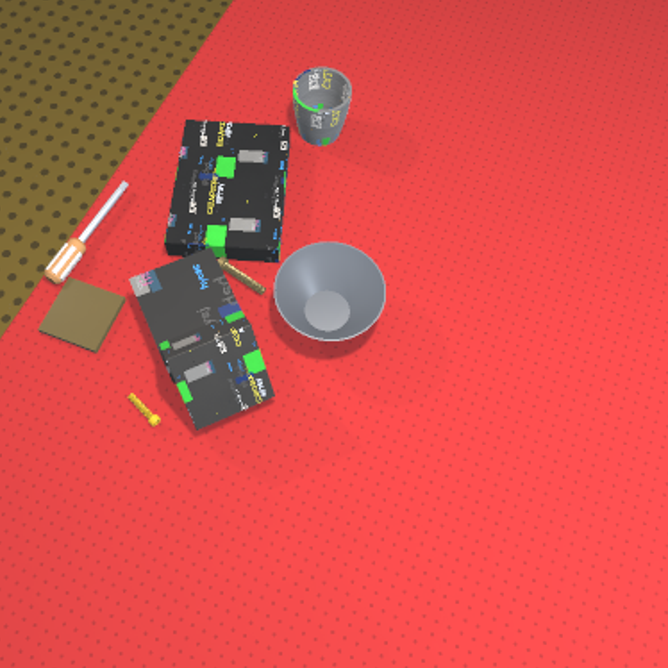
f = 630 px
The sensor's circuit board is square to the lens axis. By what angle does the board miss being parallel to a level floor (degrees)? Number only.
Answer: 25
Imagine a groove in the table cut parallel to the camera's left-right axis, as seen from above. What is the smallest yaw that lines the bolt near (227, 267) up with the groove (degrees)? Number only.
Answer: 35
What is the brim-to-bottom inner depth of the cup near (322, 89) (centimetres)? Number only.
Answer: 4.6
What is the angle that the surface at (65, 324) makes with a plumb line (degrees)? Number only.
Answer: 90
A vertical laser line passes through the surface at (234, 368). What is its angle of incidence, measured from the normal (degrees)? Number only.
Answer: 53
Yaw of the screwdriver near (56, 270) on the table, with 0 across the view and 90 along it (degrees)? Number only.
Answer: 63
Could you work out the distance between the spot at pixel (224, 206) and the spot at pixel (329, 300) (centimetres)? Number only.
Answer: 13.2
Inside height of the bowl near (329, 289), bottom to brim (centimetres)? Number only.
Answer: 3.9
